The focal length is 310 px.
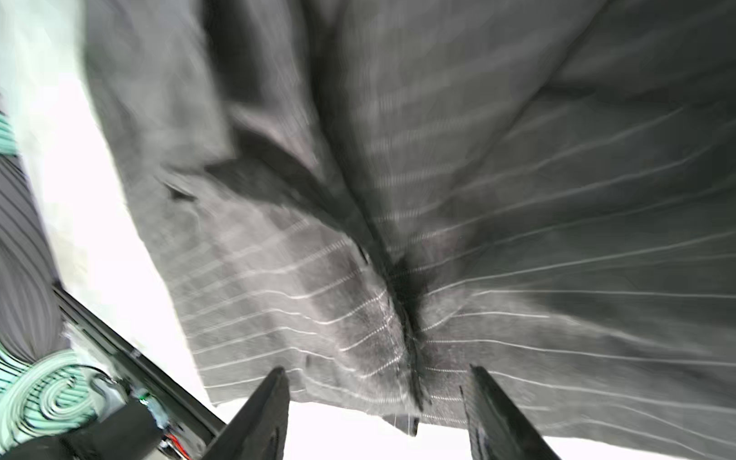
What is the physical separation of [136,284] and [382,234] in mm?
321

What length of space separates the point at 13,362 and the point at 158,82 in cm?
65.4

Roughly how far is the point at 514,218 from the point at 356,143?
0.064 meters

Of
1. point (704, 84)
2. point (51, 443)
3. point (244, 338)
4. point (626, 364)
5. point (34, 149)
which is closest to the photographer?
point (704, 84)

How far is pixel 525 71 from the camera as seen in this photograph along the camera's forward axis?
8.8 centimetres

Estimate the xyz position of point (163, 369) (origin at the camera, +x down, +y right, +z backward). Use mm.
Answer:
(149, -234, -366)

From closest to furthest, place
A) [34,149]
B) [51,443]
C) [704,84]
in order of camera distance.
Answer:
[704,84]
[51,443]
[34,149]

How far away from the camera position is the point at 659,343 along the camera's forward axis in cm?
9.6

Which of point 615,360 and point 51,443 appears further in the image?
point 51,443

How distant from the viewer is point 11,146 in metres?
0.424

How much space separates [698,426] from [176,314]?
27.7cm

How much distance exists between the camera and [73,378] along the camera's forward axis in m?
0.592

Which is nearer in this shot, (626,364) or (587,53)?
(587,53)

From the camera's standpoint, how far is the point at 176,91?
0.137 m

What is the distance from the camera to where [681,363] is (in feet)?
0.312

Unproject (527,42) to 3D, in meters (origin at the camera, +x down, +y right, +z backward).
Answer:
(-0.051, 0.047, -0.086)

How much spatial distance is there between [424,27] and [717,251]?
4.02 inches

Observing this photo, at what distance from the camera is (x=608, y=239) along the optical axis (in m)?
0.093

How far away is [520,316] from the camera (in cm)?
11.6

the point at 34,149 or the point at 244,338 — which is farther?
the point at 34,149

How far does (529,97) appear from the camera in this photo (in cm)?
9.0

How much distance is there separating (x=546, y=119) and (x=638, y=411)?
0.099 metres

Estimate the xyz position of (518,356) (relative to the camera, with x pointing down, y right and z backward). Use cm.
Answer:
(4.7, 6.0, -12.4)
